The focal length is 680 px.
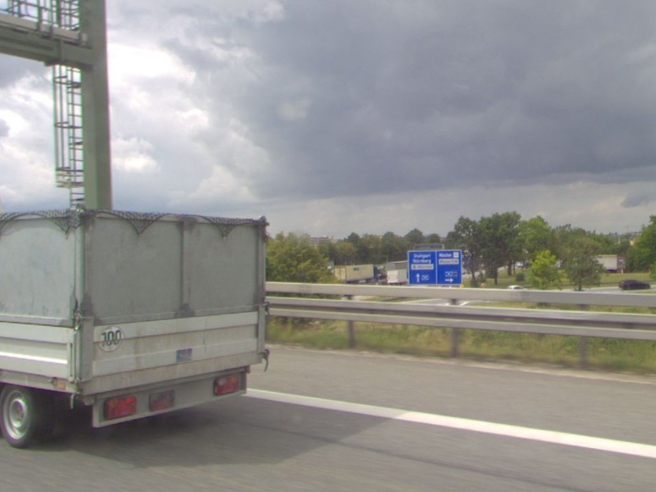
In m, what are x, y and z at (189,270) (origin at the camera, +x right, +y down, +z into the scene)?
(-0.96, 0.17, 5.15)

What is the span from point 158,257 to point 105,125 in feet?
48.0

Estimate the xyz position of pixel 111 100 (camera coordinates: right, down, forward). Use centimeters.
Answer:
(-540, -357, 1869)

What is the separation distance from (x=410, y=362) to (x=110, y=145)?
12257 millimetres

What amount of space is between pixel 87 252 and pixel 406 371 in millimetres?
4592

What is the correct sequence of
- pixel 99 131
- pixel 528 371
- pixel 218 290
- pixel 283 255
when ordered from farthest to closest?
1. pixel 99 131
2. pixel 528 371
3. pixel 283 255
4. pixel 218 290

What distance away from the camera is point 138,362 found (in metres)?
4.79

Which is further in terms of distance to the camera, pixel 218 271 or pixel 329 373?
pixel 329 373

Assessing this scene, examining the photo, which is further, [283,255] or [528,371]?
[528,371]

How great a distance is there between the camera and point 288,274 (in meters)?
5.89

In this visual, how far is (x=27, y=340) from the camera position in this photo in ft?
18.3

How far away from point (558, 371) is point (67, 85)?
16.1 metres

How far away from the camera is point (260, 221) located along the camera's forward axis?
565cm

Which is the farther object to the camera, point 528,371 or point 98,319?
point 528,371

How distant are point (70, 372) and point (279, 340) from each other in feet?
5.07

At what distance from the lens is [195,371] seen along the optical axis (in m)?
5.14

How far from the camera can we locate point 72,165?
19.1 meters

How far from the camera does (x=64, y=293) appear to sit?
5269mm

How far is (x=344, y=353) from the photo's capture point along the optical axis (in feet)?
35.4

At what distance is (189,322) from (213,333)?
249 mm

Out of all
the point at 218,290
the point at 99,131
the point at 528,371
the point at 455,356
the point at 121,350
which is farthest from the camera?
the point at 99,131

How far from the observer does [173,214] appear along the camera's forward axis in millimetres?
5011

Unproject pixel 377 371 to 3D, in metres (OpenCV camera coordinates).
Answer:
(0.64, 1.52, 8.55)
